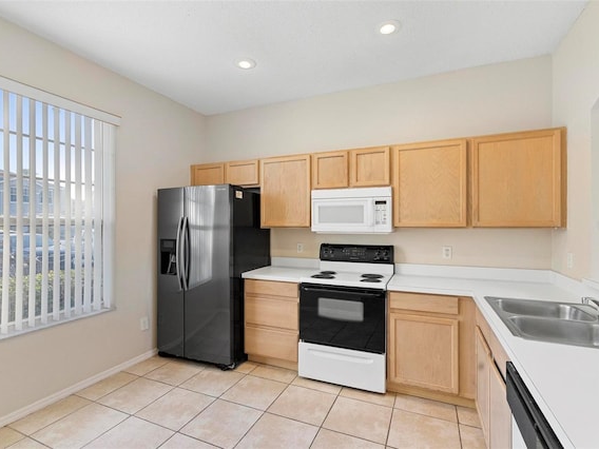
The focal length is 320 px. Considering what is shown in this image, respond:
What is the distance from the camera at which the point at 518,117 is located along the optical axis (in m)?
2.73

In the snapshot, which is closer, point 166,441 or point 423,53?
point 166,441

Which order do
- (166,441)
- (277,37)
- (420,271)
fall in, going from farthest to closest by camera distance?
(420,271), (277,37), (166,441)

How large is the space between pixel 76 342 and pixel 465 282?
3.19 metres

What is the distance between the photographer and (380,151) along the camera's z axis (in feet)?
9.45

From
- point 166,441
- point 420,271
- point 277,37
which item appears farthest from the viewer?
point 420,271

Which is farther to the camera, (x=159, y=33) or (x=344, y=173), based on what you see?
(x=344, y=173)

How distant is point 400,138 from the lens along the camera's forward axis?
3114 mm

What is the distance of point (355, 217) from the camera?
115 inches

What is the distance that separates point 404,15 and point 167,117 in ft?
8.33

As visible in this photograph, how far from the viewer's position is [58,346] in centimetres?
250

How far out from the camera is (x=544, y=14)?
2.17 m

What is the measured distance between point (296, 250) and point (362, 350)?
1299mm

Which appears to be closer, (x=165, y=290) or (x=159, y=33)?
(x=159, y=33)

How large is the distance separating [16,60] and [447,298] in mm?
3506

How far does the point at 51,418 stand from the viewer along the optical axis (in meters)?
2.25

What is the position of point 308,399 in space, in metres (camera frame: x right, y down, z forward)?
(0.07, 1.36, 2.50)

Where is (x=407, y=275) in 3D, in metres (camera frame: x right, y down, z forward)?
(1.00, 0.47, 3.01)

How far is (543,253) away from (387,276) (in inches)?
49.2

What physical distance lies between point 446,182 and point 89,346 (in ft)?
10.7

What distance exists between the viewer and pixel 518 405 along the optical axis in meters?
1.14

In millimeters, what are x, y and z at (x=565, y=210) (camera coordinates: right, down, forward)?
(1929, -103, 2358)

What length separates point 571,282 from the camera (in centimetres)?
227
